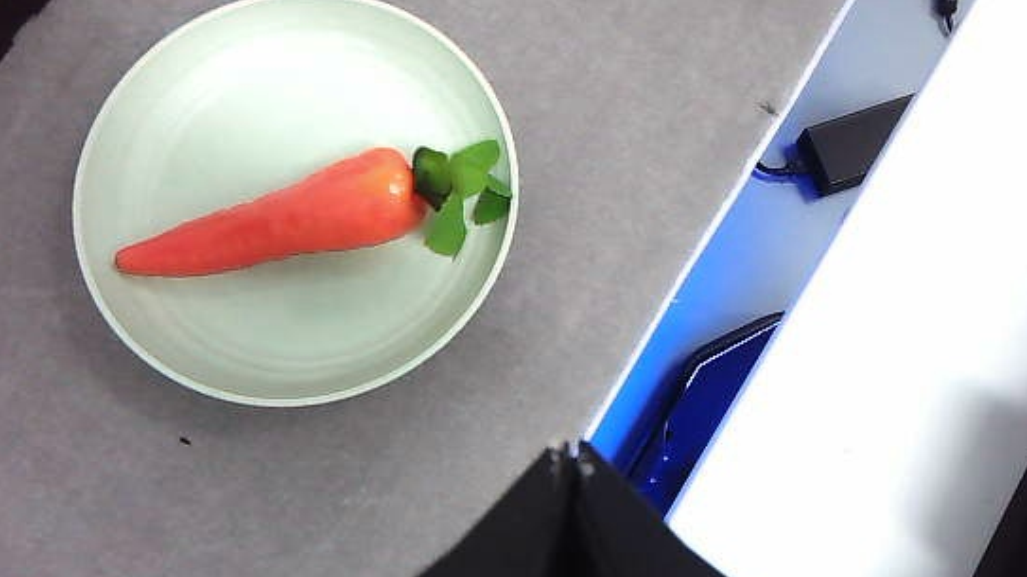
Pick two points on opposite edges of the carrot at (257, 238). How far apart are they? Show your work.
Physical size ≈ 12.6 cm
Opposite edges: (158, 275), (414, 182)
Size in the image = √((414 - 158)² + (275 - 182)²) = 272 px
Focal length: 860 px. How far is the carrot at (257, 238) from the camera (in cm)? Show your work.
Depth = focal length × physical size / size in the image = 860 × 12.6 / 272 = 39.8 cm
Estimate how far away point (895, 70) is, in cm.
120.7
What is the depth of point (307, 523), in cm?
38.2
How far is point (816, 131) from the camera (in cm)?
111.1
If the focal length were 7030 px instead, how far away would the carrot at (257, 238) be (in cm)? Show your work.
Depth = focal length × physical size / size in the image = 7030 × 12.6 / 272 = 325.7 cm
